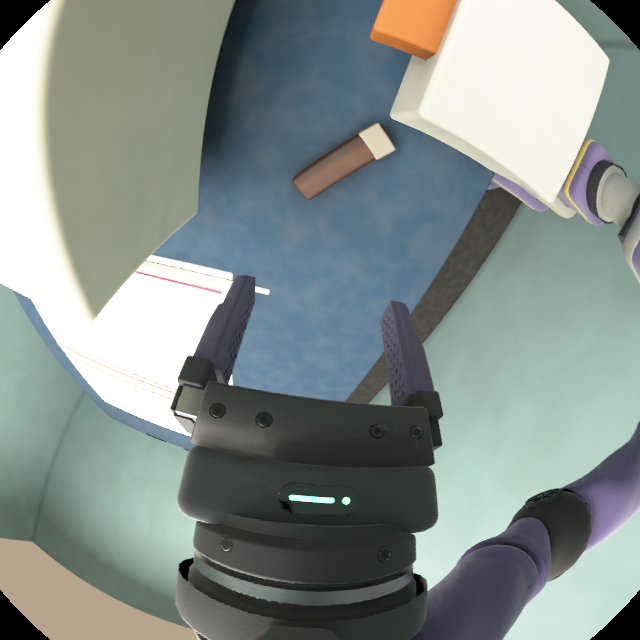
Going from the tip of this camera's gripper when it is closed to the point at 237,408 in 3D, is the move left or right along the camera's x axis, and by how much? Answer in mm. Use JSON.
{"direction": "left", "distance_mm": 23}

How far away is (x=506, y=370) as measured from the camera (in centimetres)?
86.2

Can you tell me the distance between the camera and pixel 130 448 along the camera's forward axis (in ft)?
6.86

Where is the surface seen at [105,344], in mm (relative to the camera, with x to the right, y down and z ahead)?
(-770, 88, 673)

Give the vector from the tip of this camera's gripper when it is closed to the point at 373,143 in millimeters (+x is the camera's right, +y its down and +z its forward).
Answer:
(64, -203, 119)

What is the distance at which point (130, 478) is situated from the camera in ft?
6.10

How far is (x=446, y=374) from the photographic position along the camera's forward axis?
1289 mm

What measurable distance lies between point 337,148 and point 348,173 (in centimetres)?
3.6

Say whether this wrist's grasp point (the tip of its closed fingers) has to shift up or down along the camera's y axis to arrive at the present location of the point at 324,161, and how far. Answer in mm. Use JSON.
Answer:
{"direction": "up", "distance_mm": 188}

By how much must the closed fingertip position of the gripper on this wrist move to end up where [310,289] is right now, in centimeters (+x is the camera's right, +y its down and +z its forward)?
(-1.8, -4.5, 32.2)

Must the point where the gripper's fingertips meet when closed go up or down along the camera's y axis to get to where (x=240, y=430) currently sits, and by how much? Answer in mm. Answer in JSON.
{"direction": "down", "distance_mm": 39}

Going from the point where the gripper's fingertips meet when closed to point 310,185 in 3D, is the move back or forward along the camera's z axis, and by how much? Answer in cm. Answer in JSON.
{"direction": "forward", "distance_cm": 16.7}

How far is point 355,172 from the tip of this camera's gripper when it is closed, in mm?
260

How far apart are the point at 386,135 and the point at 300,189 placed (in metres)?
0.13

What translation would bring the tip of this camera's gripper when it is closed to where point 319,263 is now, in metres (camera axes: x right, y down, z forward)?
(-0.002, -0.083, 0.282)

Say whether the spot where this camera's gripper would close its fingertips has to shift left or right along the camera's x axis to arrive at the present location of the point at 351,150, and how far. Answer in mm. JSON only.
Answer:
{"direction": "right", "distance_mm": 38}

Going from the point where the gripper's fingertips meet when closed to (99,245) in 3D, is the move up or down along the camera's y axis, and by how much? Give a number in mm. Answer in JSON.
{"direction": "up", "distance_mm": 42}

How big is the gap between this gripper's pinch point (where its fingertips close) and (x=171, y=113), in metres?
0.21

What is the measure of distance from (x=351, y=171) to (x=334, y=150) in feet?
0.12

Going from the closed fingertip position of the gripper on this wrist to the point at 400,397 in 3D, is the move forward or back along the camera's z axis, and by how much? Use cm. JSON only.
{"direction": "back", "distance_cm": 3.6}
